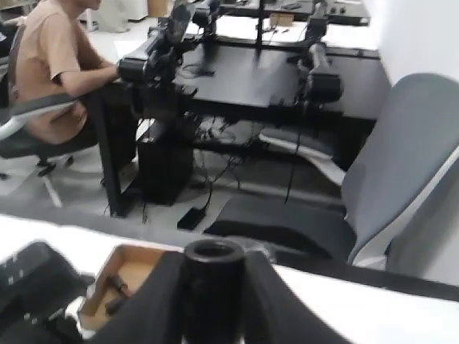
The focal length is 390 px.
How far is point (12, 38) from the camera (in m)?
2.164
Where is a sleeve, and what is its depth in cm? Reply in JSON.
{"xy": [58, 45], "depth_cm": 148.2}
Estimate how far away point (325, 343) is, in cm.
7.2
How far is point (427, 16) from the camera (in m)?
1.207
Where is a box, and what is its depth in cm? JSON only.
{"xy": [133, 262], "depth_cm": 71.5}
